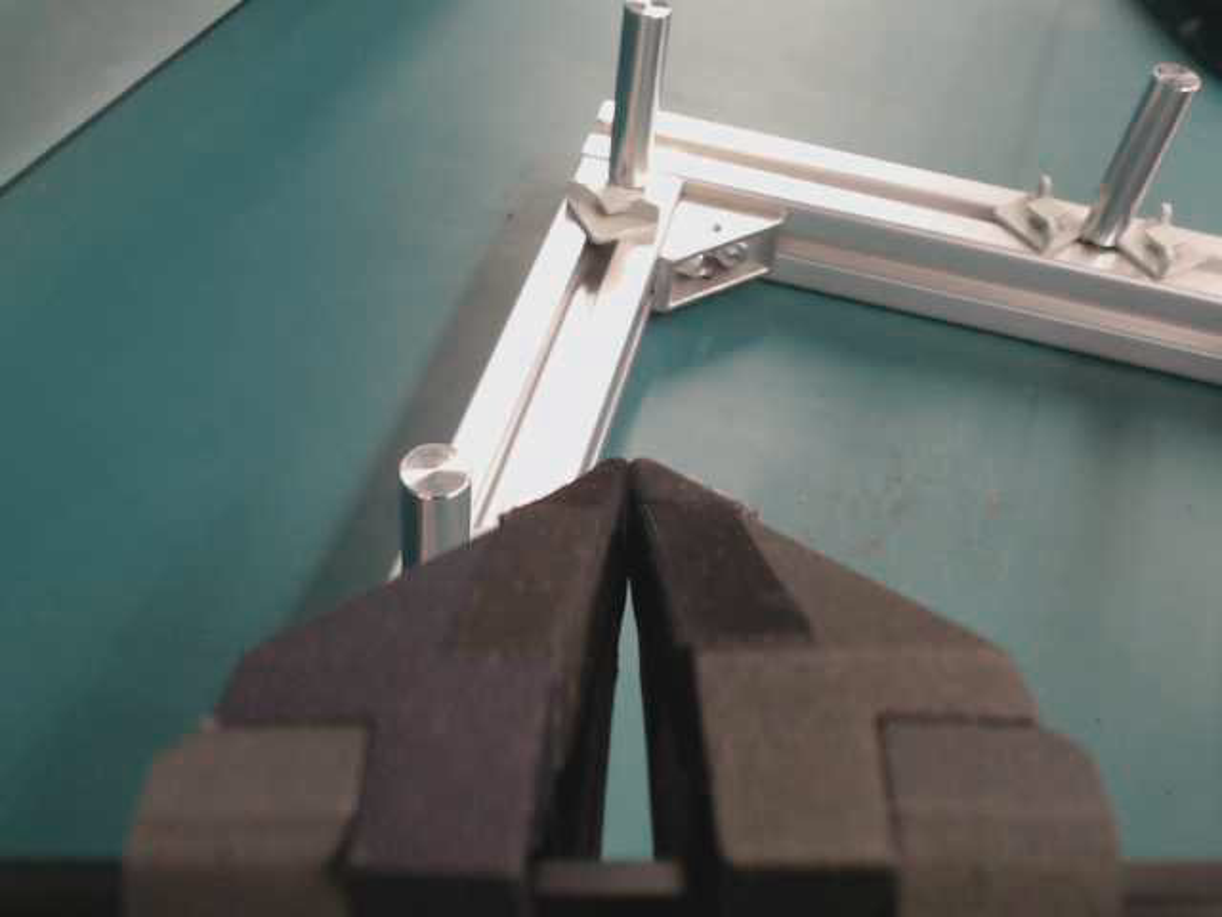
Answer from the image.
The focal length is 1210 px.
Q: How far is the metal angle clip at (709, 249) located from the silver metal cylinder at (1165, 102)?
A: 12.2 cm
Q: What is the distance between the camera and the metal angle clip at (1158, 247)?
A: 34.3 cm
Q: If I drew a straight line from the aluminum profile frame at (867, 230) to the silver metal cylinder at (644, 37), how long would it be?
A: 9.1 cm
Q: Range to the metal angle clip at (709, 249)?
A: 34.1 cm
